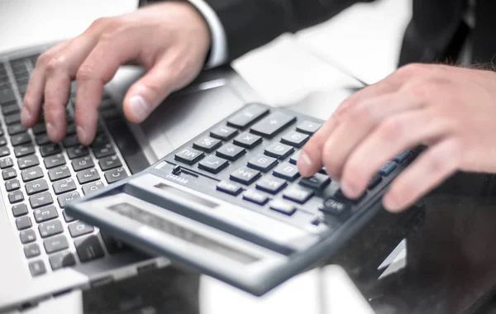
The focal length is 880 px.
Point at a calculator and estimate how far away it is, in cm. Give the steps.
Position in the image: (240, 202)
Edges: (69, 212), (383, 192)
Size in the image = √((383 − 69)² + (212 − 192)²) = 315 px
Physical size ≈ 18.9 cm
Depth = focal length × physical size / size in the image = 880 × 18.9 / 315 = 52.8 cm
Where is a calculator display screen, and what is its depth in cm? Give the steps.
Position in the image: (182, 231)
Edges: (112, 205), (255, 261)
Size in the image = √((255 − 112)² + (261 − 205)²) = 154 px
Physical size ≈ 8.9 cm
Depth = focal length × physical size / size in the image = 880 × 8.9 / 154 = 50.9 cm
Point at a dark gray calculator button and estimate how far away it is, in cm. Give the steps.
Position in the image: (247, 116)
Edges: (229, 124), (265, 107)
Size in the image = √((265 − 229)² + (124 − 107)²) = 40 px
Physical size ≈ 2.8 cm
Depth = focal length × physical size / size in the image = 880 × 2.8 / 40 = 61.6 cm
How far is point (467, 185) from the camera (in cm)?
58.4
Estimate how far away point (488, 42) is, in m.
0.767
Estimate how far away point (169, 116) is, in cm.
67.9
